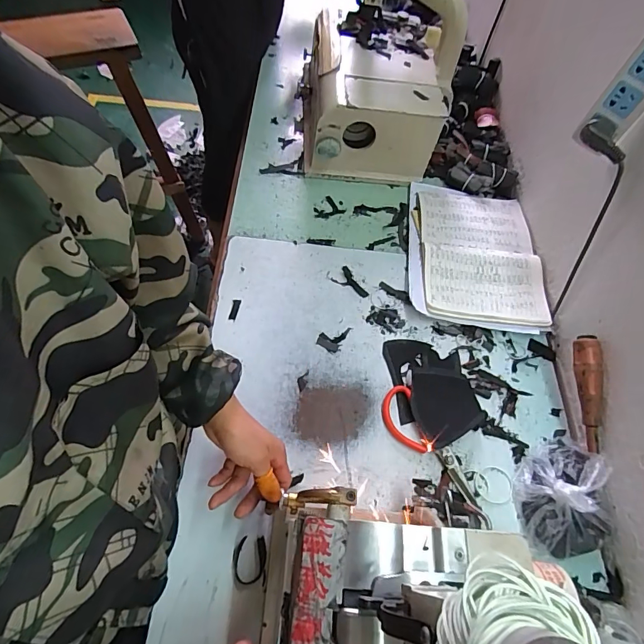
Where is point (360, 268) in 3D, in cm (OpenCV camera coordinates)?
(6.5, -8.9, 69.4)

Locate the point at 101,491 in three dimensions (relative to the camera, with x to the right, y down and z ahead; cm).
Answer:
(-15.1, 11.6, 28.3)

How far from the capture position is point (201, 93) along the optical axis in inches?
38.88

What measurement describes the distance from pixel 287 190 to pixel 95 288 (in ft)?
1.853

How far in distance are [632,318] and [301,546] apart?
497mm

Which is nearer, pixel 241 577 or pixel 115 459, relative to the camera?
pixel 115 459

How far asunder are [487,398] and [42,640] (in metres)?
0.549

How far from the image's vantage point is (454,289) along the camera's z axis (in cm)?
67.6

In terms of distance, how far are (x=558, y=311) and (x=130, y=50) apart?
1.183m

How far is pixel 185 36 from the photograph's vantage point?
902mm

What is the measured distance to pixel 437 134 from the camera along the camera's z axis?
2.361 feet

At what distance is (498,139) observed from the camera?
0.861 m

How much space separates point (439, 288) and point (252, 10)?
70.2 cm

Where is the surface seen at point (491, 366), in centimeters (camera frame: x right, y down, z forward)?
(25.8, 6.8, 63.2)

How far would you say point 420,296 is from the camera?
2.173 feet

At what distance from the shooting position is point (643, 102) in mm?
492

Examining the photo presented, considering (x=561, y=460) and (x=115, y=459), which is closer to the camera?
(x=115, y=459)

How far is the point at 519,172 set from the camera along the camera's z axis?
80.9cm

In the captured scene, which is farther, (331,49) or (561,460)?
(331,49)

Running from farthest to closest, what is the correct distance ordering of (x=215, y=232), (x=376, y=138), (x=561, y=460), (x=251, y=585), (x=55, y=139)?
(x=215, y=232) > (x=376, y=138) > (x=561, y=460) > (x=251, y=585) > (x=55, y=139)

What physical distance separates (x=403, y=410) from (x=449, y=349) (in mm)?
129

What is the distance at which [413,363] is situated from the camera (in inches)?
24.32

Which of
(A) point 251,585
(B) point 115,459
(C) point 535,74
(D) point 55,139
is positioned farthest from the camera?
(C) point 535,74
